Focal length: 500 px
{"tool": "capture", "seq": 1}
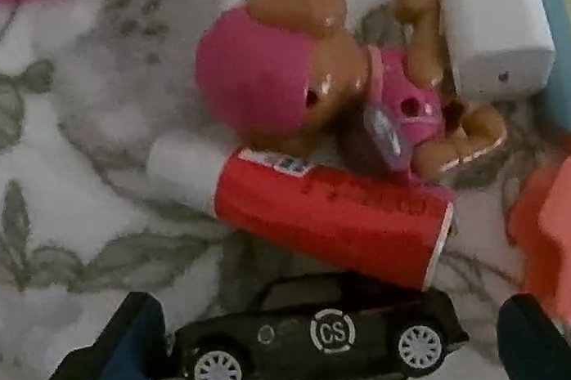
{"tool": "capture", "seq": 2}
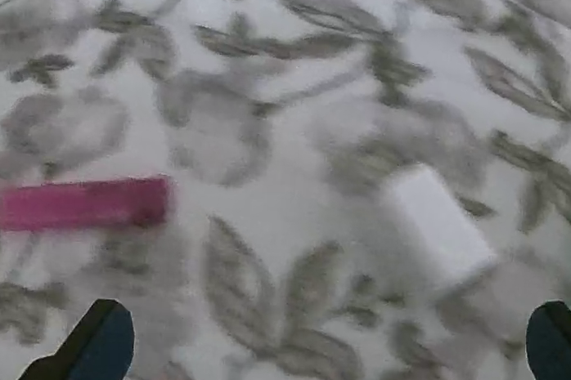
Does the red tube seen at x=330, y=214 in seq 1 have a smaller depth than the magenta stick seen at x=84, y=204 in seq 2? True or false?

true

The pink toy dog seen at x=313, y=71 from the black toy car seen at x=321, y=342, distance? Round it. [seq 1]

6 cm

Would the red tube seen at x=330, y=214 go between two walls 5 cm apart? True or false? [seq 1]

true

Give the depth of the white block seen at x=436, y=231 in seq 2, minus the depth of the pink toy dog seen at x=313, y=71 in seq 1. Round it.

5 cm

